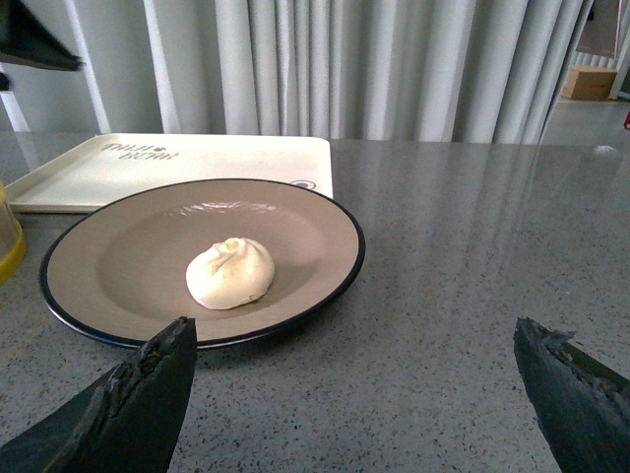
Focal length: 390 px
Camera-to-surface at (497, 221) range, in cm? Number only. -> 43.4
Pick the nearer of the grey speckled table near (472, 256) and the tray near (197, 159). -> grey speckled table
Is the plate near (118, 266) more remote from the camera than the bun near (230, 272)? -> yes
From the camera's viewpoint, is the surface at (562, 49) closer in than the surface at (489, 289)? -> no
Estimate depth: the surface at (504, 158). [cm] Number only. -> 62.3
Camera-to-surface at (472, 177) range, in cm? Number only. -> 55.1
